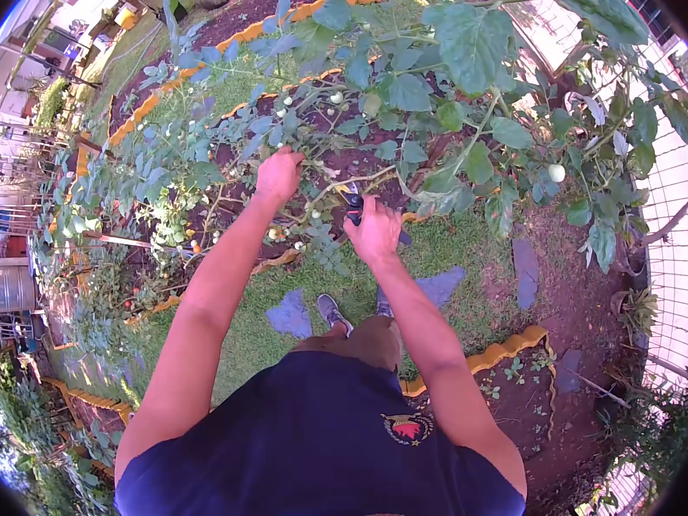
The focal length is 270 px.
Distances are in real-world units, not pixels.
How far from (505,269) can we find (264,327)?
4.850 feet

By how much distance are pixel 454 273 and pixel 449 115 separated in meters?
1.299

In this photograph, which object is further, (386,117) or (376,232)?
(376,232)

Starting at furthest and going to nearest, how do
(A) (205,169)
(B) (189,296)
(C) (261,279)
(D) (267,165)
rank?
1. (C) (261,279)
2. (A) (205,169)
3. (D) (267,165)
4. (B) (189,296)

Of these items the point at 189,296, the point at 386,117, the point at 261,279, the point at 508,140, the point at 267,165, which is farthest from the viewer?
the point at 261,279

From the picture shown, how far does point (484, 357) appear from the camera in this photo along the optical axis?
1247 millimetres

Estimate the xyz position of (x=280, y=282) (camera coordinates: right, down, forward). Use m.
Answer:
(-0.363, 0.143, 1.493)

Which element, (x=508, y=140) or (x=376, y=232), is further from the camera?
(x=376, y=232)

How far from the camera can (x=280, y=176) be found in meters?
0.450

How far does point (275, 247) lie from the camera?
1.334 meters

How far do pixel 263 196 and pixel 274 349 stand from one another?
49.69 inches

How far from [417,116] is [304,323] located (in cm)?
131.9

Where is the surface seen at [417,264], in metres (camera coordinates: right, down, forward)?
(0.397, 0.038, 1.397)

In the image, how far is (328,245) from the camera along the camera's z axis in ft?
2.193

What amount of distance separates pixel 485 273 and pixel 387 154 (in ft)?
4.073

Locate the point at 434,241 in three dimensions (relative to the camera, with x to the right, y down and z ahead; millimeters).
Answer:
(493, -89, 1383)

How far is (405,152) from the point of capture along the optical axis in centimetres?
37.3

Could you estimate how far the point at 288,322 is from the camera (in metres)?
1.461

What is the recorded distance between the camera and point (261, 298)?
1503mm

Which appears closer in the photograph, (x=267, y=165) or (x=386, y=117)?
(x=386, y=117)

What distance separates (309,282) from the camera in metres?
1.480

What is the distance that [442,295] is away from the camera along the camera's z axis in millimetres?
1389

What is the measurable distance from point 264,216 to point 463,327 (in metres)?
1.354
